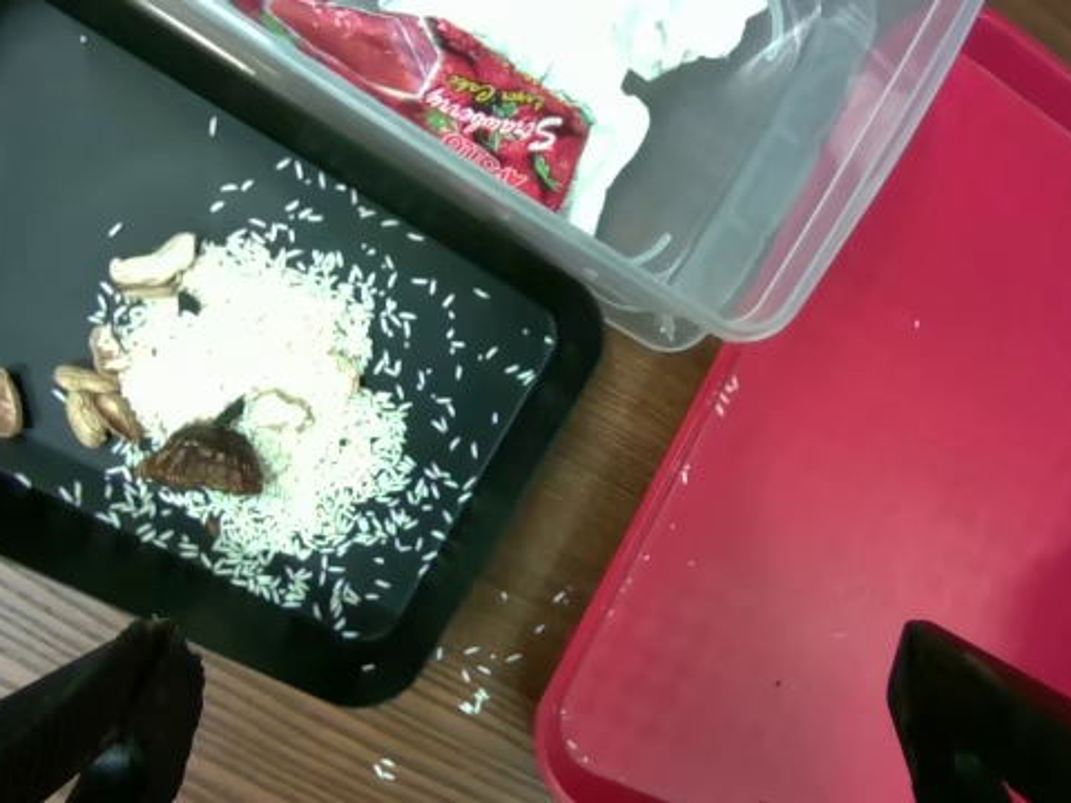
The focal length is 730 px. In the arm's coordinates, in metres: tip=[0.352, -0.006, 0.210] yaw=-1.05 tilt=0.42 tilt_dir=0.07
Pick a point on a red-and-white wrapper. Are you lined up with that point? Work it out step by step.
Red-and-white wrapper: at (456, 112)
Going straight down, the gripper lands at: (446, 441)
Offset right in the image ~ 0.002 m
Offset up in the image ~ 0.129 m
Image right, in the arm's axes = (cos(yaw), sin(yaw)) = (cos(-1.05), sin(-1.05)) = (0.498, -0.867)
Image up, in the arm's axes = (-sin(yaw), cos(yaw)) = (0.867, 0.498)
Move = offset right * image right + offset up * image up = 0.002 * (0.498, -0.867) + 0.129 * (0.867, 0.498) = (0.113, 0.063) m
Target = tip + move = (0.352, -0.006) + (0.113, 0.063) = (0.465, 0.057) m
Length of the move = sqrt(0.113**2 + 0.063**2) = 0.129 m
Lined up (within 0.02 m)? 0.129 >= 0.02, so no
